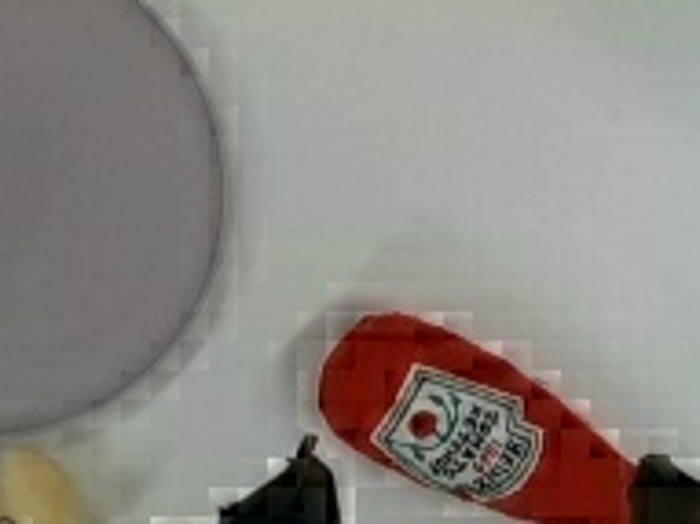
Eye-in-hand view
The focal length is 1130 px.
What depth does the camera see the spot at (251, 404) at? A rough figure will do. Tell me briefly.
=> It's roughly 22 inches from the lens.
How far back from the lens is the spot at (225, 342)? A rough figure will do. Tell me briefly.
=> Roughly 22 inches from the viewpoint.
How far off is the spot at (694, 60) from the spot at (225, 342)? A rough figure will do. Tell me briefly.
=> approx 11 inches
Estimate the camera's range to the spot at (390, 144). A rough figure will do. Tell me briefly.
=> Roughly 23 inches.
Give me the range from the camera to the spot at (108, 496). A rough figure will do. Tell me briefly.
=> It's about 22 inches away.
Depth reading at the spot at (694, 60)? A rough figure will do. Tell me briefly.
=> Looks like 23 inches.
